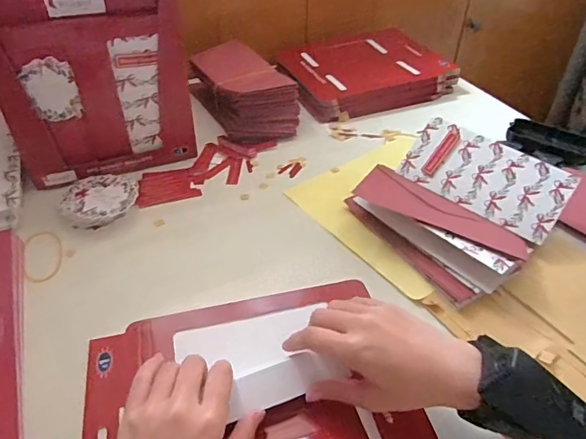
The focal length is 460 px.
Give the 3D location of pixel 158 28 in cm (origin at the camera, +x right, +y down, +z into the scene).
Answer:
(-14.7, -20.8, 49.7)

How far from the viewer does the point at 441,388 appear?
1.020 feet

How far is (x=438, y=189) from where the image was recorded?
52.3 cm

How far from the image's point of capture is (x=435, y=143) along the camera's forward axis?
53.8 cm

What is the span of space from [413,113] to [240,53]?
0.29 m

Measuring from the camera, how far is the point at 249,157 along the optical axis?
62.1 centimetres

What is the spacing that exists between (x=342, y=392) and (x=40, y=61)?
439 millimetres

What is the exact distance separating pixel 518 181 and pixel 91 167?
500 mm

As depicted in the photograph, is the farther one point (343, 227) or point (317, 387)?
point (343, 227)

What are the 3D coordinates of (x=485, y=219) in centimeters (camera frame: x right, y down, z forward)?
(20.8, 0.0, 49.3)

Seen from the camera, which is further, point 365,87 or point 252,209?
point 365,87

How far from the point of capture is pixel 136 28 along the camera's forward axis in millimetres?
491

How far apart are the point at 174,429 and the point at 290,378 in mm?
105

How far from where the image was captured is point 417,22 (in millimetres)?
963

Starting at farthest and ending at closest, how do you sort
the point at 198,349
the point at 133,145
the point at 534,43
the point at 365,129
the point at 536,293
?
the point at 534,43, the point at 365,129, the point at 133,145, the point at 536,293, the point at 198,349

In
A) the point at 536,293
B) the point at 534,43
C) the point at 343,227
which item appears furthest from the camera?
the point at 534,43

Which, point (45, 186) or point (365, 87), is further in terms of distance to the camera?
point (365, 87)

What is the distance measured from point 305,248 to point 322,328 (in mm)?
168

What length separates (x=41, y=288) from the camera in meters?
0.45

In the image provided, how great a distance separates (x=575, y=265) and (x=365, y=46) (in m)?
0.54

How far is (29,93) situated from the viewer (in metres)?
0.48

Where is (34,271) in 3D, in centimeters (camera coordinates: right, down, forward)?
(-25.9, 5.3, 45.7)

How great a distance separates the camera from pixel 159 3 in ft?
1.58
